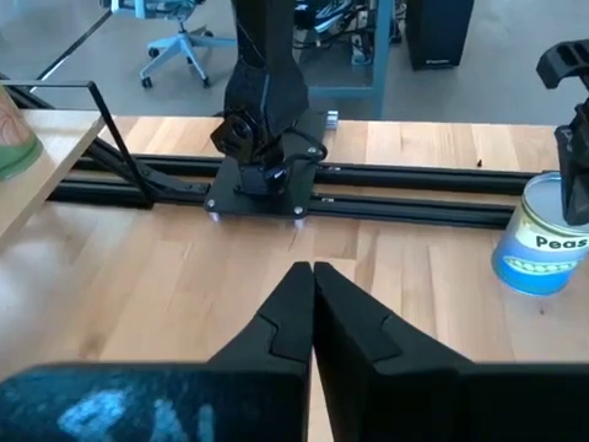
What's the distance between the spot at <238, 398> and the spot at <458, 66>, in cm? about 255.0 cm
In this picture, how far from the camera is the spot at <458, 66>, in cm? about 224.4 cm
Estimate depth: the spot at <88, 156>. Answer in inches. about 18.6 in
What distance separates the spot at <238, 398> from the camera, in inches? about 1.3 in
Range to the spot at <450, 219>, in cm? about 44.7 cm
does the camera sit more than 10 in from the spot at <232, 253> yep
